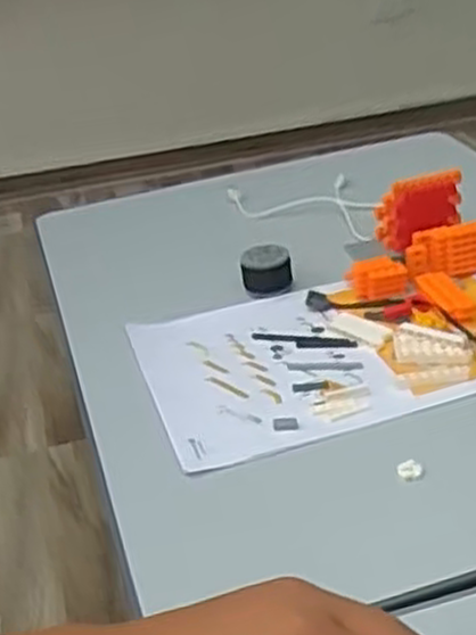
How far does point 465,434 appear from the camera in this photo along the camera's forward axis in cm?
56.5

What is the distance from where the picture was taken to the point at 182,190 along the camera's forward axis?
105.0 cm

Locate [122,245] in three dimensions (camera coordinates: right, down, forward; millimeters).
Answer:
(-129, -78, 1035)

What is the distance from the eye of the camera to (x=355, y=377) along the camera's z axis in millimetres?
635

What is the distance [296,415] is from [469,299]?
7.11 inches

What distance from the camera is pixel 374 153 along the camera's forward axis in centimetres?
106.3

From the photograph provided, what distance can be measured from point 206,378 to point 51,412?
3.870ft

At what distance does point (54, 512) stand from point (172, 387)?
97.0cm

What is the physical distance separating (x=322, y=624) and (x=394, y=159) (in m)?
0.845

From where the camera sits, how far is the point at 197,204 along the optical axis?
1.021m

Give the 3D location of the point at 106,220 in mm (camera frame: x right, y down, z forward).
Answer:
(-151, -108, 1072)

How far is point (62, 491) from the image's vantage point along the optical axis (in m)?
1.585

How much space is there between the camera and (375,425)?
0.586 metres

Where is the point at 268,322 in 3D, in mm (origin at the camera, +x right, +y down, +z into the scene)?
(26, 5, 740)

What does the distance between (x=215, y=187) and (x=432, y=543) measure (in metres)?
0.566

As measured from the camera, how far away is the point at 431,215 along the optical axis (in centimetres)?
78.3

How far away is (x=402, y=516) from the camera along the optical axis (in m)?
0.586
